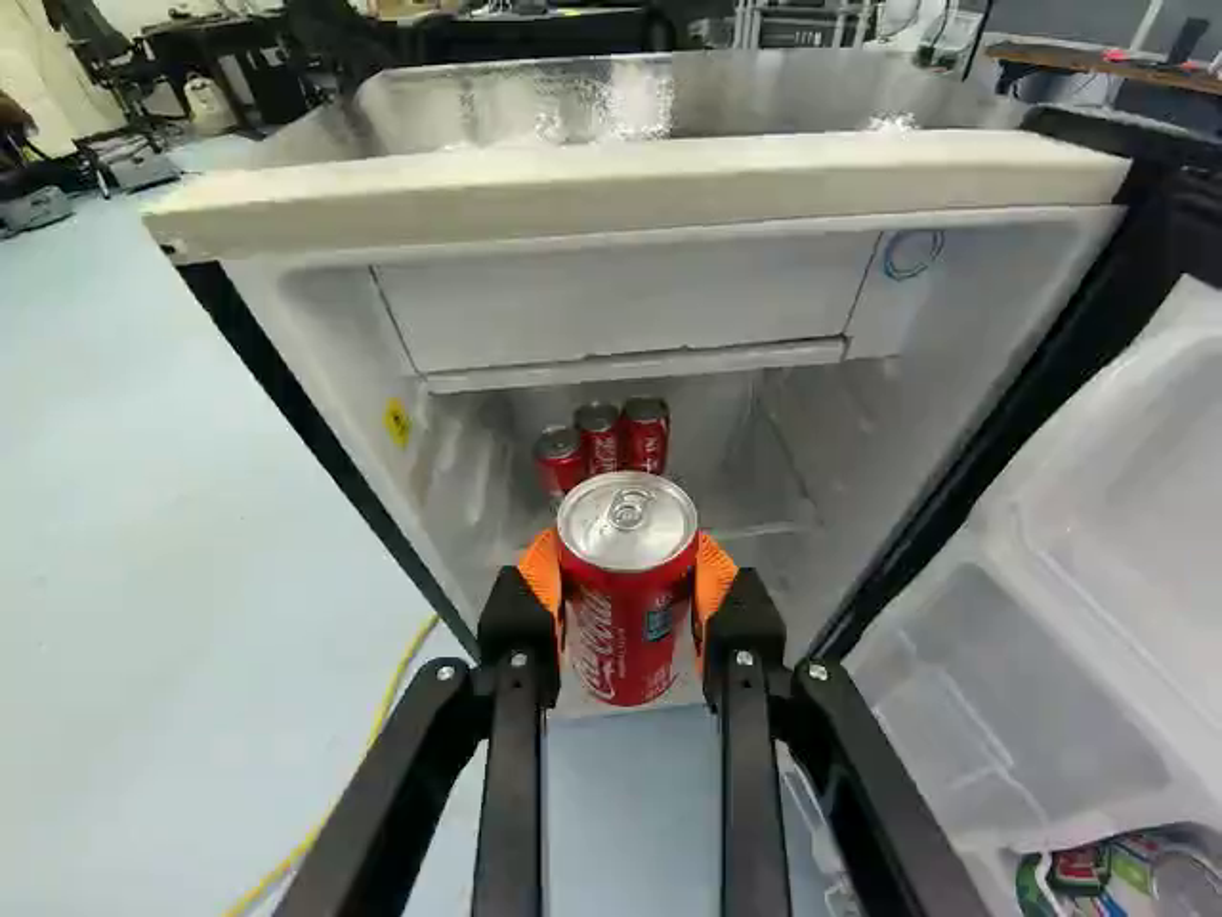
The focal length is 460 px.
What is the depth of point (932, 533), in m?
0.386
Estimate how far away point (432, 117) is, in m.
0.279
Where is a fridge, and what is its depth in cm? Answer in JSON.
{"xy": [632, 191], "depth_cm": 19.0}
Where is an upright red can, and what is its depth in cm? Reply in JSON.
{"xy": [629, 614], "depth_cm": 14.9}
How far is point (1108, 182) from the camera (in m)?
0.204
